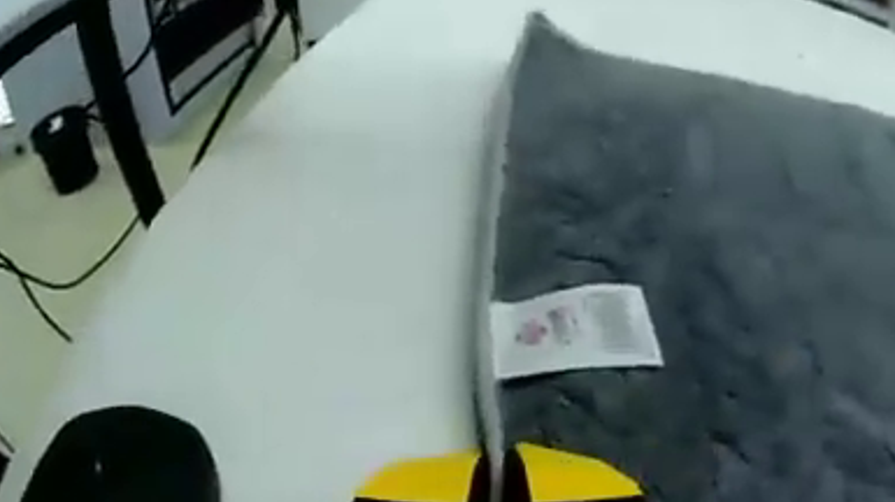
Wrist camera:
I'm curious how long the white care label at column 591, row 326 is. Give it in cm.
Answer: Roughly 5.2 cm
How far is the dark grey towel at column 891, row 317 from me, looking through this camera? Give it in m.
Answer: Roughly 0.161 m
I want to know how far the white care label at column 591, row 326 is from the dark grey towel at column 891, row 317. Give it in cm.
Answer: Roughly 14.1 cm
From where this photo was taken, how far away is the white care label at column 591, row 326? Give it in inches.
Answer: Roughly 6.0 in
